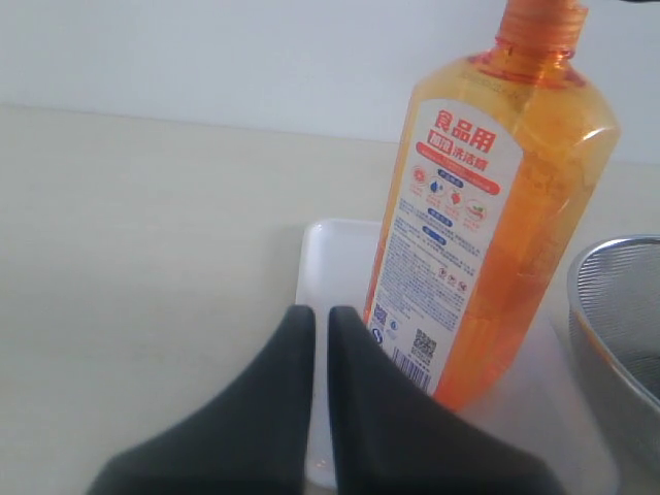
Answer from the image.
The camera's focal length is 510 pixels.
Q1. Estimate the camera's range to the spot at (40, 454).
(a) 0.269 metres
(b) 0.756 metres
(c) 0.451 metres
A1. (a)

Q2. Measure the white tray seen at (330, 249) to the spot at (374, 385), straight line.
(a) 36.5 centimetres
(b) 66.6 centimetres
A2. (a)

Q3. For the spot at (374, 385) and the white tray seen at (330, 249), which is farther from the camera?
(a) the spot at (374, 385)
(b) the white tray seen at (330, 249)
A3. (b)

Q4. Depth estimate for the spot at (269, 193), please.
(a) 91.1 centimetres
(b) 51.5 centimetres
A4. (b)

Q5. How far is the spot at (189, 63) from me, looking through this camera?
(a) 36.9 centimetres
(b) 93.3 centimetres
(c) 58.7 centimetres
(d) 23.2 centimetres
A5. (c)

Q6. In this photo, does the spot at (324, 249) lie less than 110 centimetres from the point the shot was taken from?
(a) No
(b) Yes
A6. (b)

